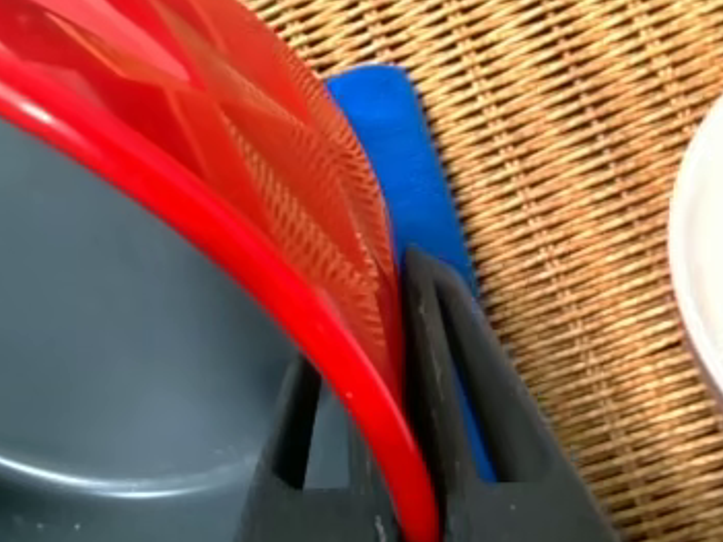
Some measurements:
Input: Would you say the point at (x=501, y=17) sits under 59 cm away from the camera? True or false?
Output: True.
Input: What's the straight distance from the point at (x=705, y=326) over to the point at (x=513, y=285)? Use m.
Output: Approximately 0.073 m.
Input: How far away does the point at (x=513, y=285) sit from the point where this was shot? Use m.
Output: Approximately 0.222 m.
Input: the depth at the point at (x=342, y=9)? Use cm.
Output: Approximately 24.7 cm.
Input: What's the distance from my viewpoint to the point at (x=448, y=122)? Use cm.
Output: Approximately 23.5 cm.
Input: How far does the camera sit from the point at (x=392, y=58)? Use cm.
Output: Approximately 24.2 cm.
